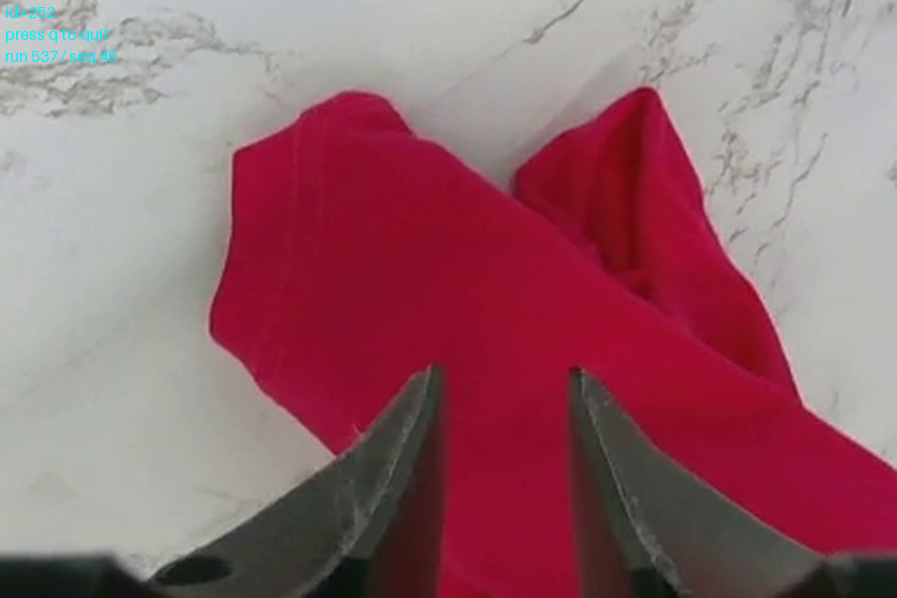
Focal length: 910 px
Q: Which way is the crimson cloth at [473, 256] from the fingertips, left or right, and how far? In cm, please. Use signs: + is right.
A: -0.9
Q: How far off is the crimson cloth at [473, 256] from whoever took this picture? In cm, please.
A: 26.6
